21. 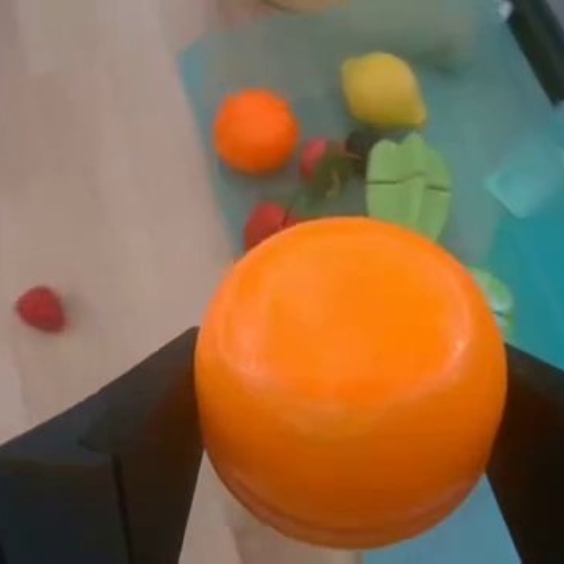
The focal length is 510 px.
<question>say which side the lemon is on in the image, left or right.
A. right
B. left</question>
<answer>A</answer>
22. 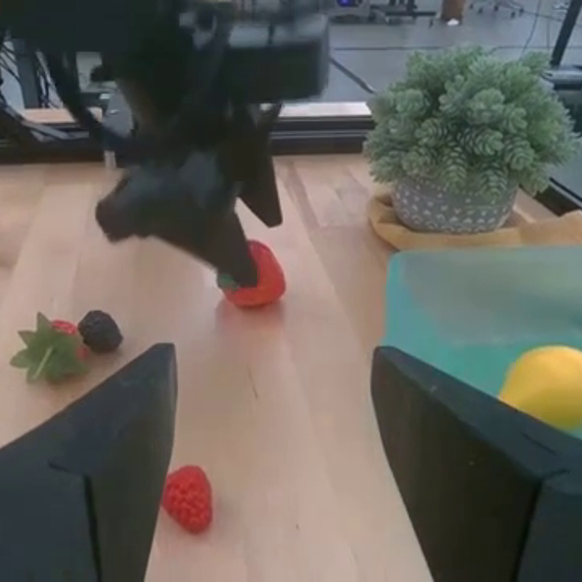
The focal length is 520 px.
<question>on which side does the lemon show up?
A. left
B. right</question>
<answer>B</answer>
